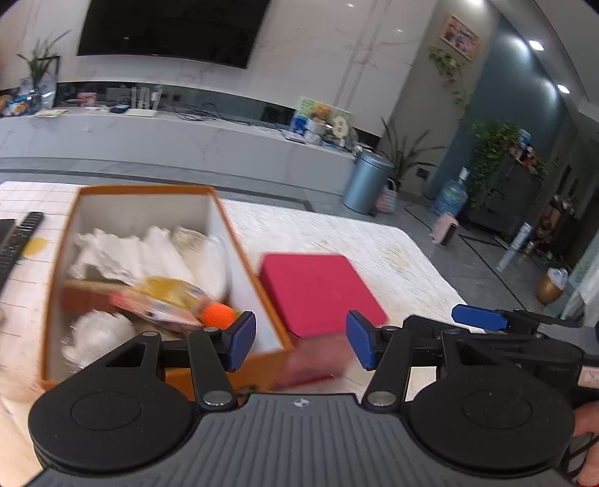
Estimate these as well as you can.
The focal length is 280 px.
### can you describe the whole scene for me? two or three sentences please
it's a living room seen from above a table, with black and blue gripper parts in the foreground. an open box of mixed items sits on the table beside a closed container with a red top. behind it there's a long pale counter under a dark screen, with a few plants around the room.

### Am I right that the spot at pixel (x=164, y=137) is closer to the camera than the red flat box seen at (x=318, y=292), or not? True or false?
False

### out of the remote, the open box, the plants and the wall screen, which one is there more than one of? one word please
plants

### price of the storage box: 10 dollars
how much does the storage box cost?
the storage box costs 10 dollars.

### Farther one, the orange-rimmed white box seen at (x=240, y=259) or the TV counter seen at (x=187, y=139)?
TV counter

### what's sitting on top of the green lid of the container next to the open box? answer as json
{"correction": "the lid is red, not green", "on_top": "nothing"}

